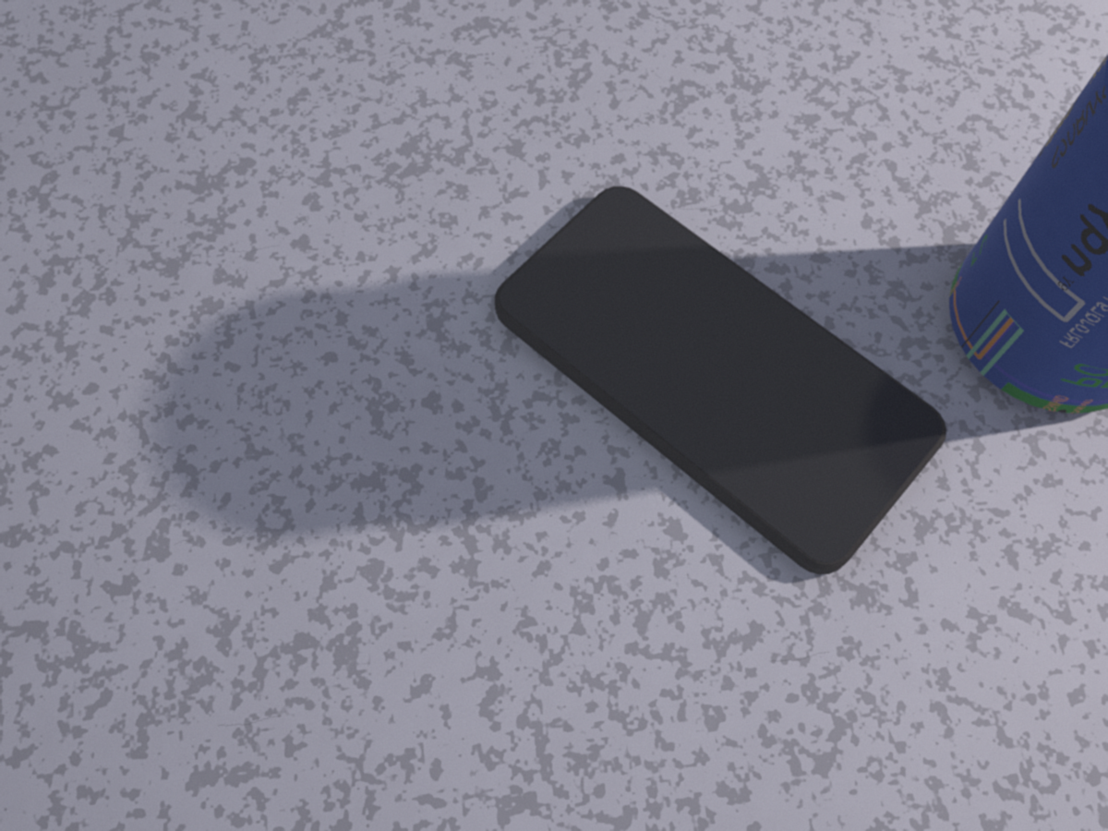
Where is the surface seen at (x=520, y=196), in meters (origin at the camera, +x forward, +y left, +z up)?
(0.371, 0.012, 0.081)

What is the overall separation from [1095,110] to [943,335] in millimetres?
107

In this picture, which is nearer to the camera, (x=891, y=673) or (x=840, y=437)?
(x=891, y=673)

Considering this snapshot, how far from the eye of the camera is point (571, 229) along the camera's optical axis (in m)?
0.355

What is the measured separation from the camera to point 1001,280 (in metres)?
0.307

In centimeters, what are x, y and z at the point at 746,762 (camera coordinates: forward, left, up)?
(29.1, -5.6, -10.1)

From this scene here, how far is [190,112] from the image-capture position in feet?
1.266

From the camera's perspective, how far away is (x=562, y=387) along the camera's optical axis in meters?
0.339

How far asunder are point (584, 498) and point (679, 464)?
33 millimetres

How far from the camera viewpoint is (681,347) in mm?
336

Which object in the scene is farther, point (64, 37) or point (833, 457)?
point (64, 37)

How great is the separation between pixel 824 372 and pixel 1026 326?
2.44 inches

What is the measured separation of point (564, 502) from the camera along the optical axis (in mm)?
323

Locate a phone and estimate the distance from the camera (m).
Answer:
[722,377], 0.332 m

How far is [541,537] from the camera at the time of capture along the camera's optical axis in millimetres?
318

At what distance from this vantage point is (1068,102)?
38.9cm

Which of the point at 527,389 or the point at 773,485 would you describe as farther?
the point at 527,389

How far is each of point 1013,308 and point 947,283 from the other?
5.3cm
